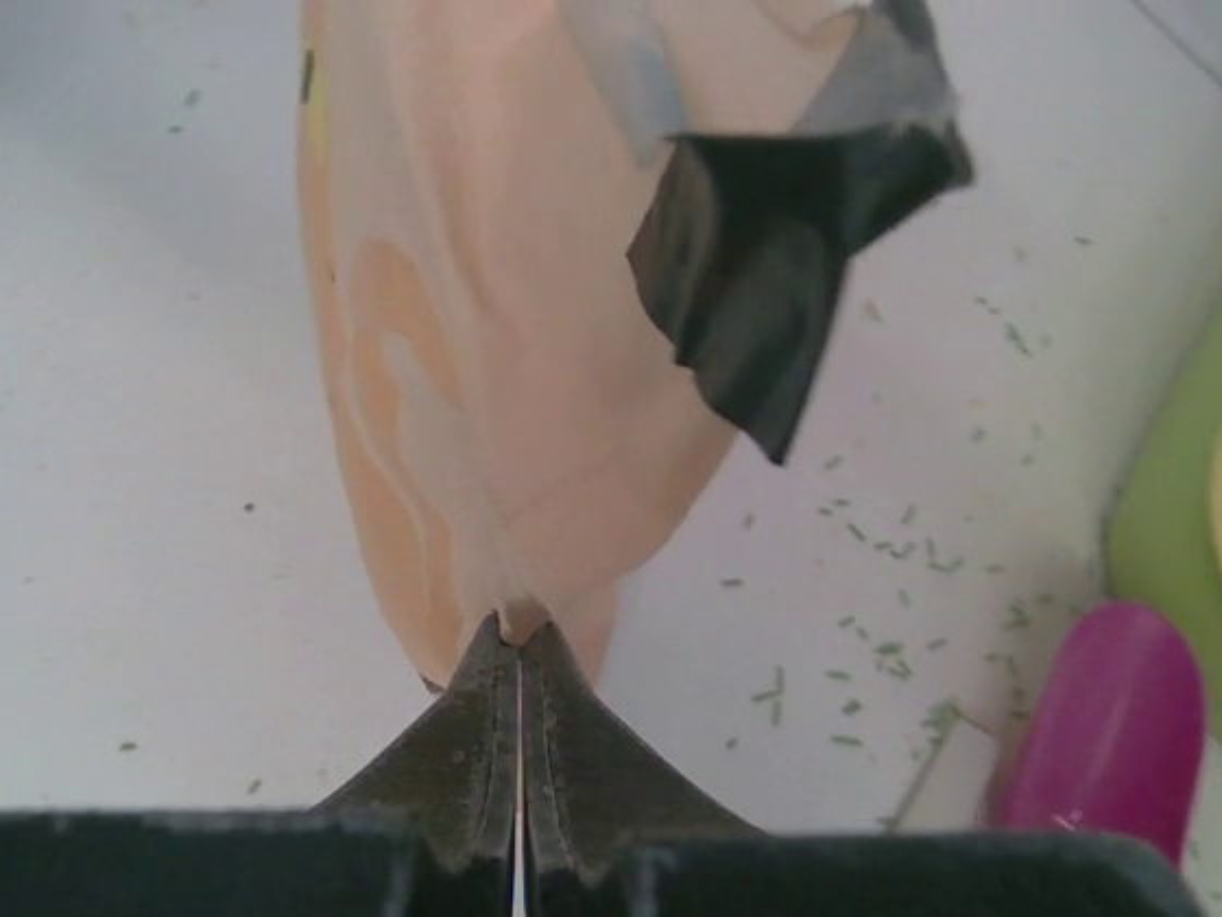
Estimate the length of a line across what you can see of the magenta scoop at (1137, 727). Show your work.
Physical size: about 5.6 cm
Edges: (1038, 708), (1203, 741)
Apparent size = sqrt((1203 - 1038)^2 + (741 - 708)^2) = 168 px
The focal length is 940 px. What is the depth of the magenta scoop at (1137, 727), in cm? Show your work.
Distance from the camera = focal length * physical size / apparent size = 940 * 5.6 / 168 = 31.3 cm
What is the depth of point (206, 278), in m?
0.32
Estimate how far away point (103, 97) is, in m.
0.32
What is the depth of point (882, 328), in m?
0.40
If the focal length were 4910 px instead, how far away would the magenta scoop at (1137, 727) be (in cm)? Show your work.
Distance from the camera = focal length * physical size / apparent size = 4910 * 5.6 / 168 = 163.7 cm
